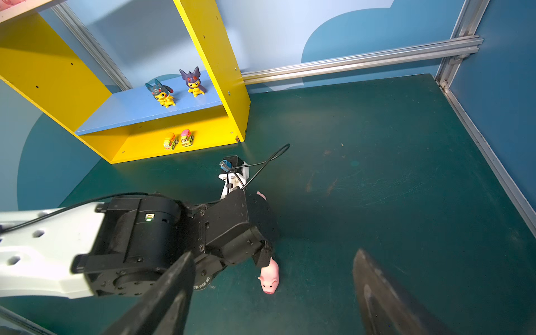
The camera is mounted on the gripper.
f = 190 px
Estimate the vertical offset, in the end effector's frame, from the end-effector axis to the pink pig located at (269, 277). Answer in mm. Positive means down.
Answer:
223
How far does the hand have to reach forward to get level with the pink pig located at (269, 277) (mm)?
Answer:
136
